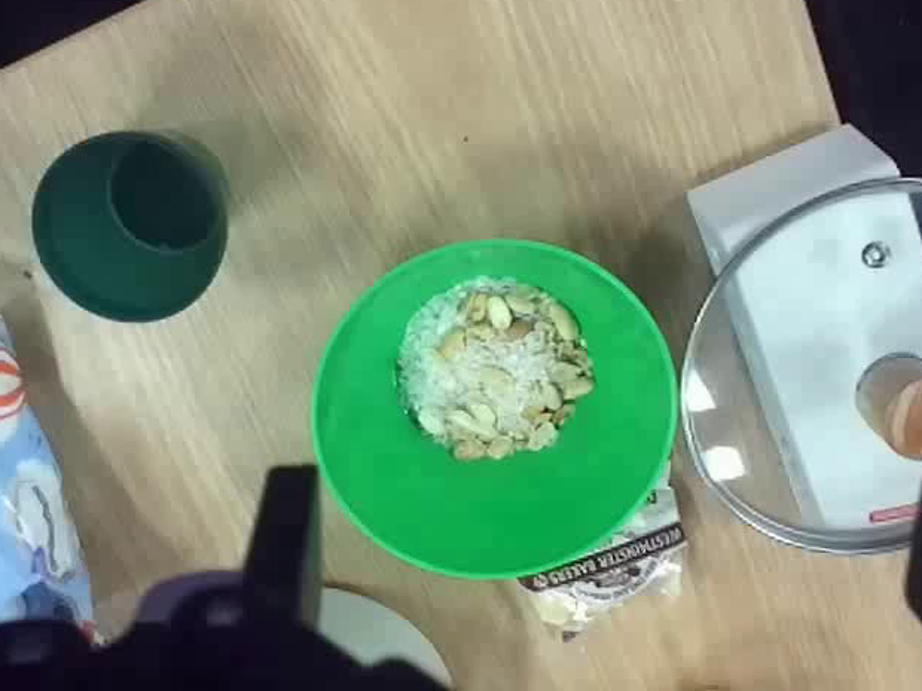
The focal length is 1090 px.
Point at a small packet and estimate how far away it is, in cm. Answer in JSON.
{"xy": [635, 565], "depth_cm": 55.2}
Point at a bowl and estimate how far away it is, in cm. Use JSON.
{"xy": [497, 516], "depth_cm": 51.8}
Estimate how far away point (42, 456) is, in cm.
52.0
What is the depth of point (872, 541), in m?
0.509
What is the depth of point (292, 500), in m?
0.143
